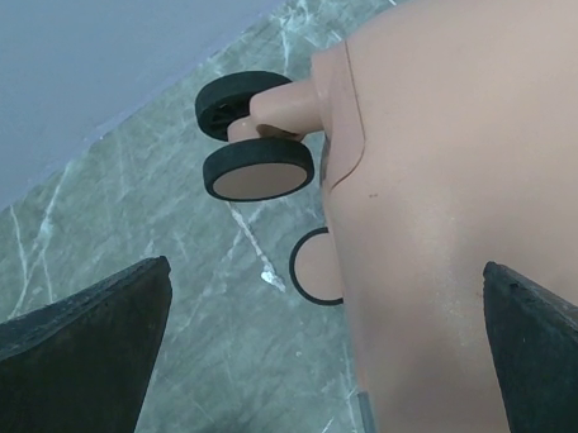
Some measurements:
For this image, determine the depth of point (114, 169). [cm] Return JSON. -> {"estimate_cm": 50.6}
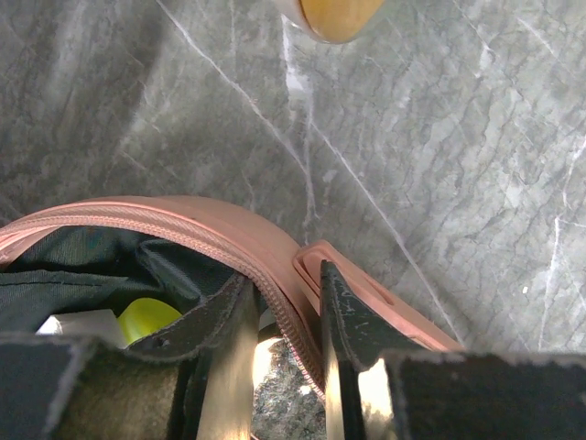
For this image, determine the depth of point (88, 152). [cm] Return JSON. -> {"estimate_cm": 24.5}
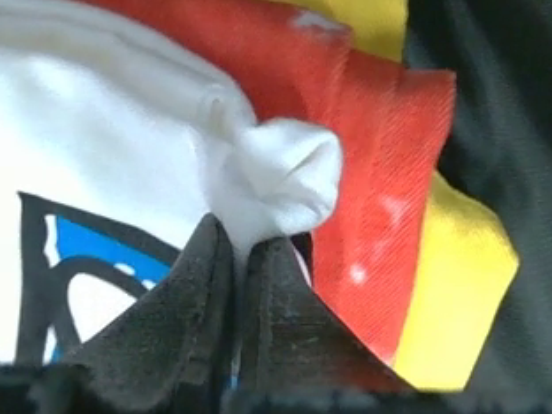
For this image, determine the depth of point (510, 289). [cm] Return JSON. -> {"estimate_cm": 23.5}
